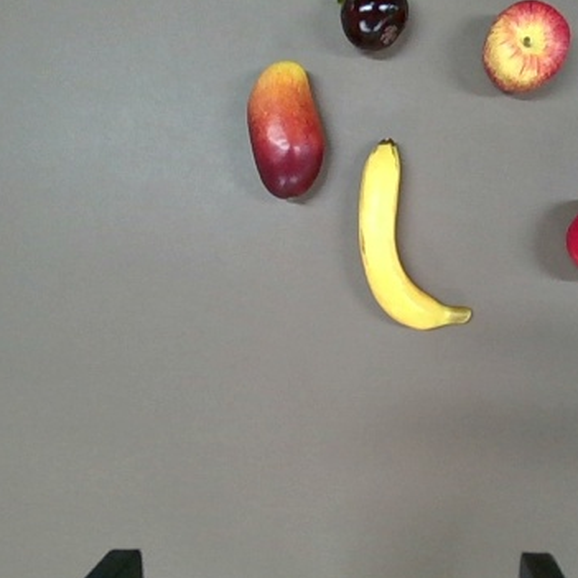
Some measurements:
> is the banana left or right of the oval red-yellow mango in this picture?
right
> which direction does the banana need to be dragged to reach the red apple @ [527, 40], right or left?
right
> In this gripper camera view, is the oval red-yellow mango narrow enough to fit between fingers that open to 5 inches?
Yes.
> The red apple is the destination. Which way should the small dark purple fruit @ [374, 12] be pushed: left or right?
right
